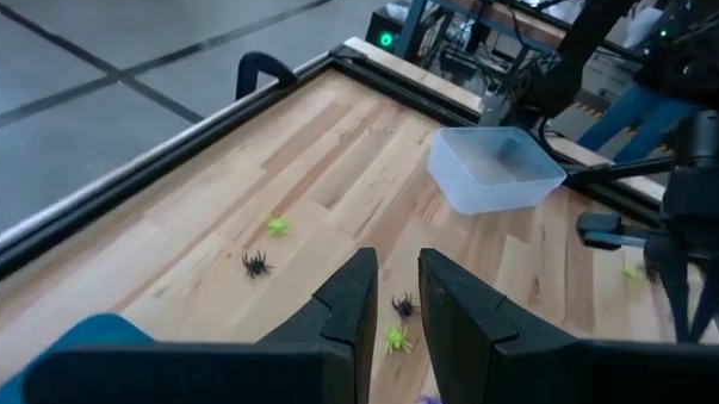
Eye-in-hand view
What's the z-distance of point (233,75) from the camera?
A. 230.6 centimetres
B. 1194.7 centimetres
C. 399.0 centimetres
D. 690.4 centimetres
A

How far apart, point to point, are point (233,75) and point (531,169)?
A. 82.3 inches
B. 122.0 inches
A

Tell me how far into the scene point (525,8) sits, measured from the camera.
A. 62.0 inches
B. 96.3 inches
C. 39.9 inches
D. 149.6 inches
A

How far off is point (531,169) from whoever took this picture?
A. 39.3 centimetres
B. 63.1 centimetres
B

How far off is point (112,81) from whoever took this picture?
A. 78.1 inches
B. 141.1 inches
A

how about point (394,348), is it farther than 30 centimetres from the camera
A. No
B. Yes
B

